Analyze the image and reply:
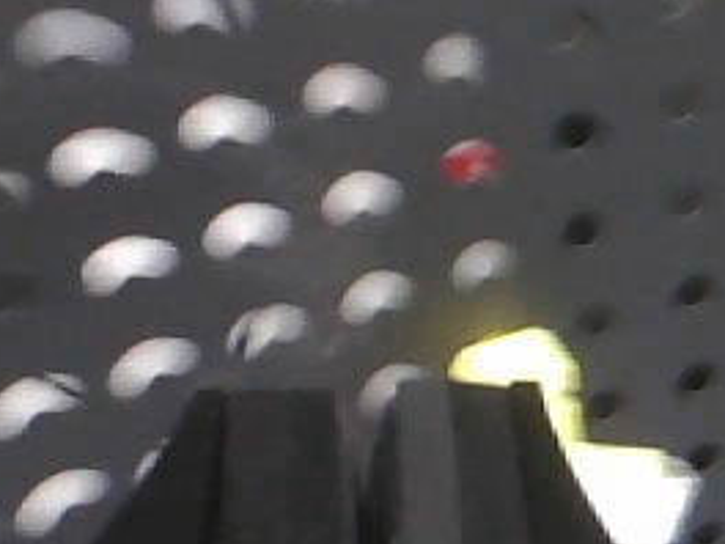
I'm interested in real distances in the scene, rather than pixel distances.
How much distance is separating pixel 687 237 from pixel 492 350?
1.33 inches

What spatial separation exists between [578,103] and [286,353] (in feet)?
0.174

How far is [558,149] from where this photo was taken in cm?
18.7

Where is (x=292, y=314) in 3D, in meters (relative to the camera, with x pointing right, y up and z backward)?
(-0.010, -0.006, -0.187)

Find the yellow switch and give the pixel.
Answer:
(539, 366)

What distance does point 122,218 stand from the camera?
0.173m

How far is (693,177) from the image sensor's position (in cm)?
19.7

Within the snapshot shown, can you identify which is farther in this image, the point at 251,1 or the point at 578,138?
the point at 578,138

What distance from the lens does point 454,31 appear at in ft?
0.571

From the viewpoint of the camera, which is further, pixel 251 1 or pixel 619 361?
pixel 619 361

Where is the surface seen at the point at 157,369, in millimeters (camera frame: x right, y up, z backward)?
(-27, -13, -185)

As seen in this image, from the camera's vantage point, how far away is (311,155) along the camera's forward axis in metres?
0.176

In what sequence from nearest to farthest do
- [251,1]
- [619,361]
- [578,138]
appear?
[251,1]
[578,138]
[619,361]

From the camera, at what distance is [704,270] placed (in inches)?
8.07

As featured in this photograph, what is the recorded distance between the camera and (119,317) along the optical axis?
0.179 m

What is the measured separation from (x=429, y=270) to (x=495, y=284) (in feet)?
0.035

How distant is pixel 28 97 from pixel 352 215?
4.6 centimetres

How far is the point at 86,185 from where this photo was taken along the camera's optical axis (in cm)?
16.9
